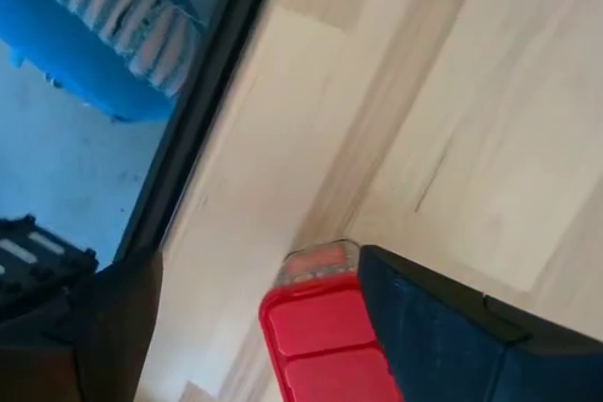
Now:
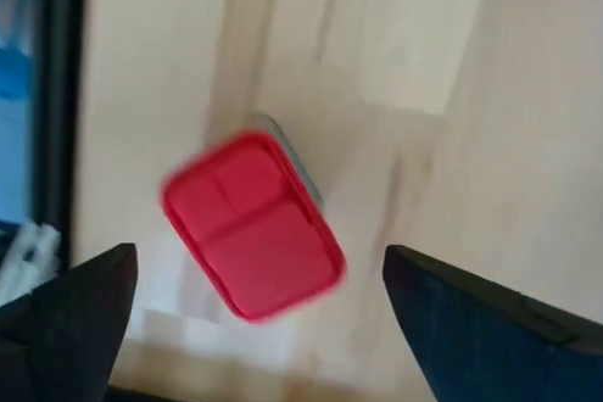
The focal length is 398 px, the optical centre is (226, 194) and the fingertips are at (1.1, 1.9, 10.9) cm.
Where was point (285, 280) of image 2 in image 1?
out of view
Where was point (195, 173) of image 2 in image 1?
[300, 296]
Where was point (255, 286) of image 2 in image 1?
out of view
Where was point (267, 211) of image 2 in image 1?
[354, 350]
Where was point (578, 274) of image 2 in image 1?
out of view
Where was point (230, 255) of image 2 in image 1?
[308, 376]
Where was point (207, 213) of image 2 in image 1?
[299, 335]
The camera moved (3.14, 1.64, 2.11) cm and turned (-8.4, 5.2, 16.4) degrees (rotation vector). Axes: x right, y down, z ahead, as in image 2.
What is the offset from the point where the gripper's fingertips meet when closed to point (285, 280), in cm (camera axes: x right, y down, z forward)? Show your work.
Match in image 1: out of view, so can't triangulate
Estimated depth ≈ 14.1 cm
Right of the camera = (x - centre x) × depth / focal length = (285 - 226) × 14.1 / 398 = 2.1 cm
Down from the camera = (y - centre y) × depth / focal length = (280 - 194) × 14.1 / 398 = 3.0 cm
From the fingertips = (right, down, depth) - fingertips = (2.1, 3.0, 14.1) - (1.1, 1.9, 10.9) = (1.0, 1.1, 3.2) cm
Between the fingers? no
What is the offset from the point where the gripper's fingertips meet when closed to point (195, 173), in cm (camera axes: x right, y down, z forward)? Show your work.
Match in image 1: (300, 296)
Lens distortion: small
With the camera's turn undone = (300, 296) rotated by (8.4, -5.2, -16.4) degrees = (279, 216)
Disparity in x = 279 - 195 = 84 px
Pixels from centre = 279 - 226 = 53 px
Depth = (focal length × move right - pixels from centre × move ahead) / disparity = (398 × 3.14 - 53 × 2.11) / 84 = (1249.72 - 111.83) / 84 = 1137.89 / 84 = 13.5 cm
Right of the camera = (x - centre x) × depth / focal length = (195 - 226) × 13.5 / 398 = -1.1 cm
Down from the camera = (y - centre y) × depth / focal length = (173 - 194) × 13.5 / 398 = -0.7 cm
From the fingertips = (right, down, depth) - fingertips = (-1.1, -0.7, 13.5) - (1.1, 1.9, 10.9) = (-2.2, -2.6, 2.6) cm
Between the fingers? no
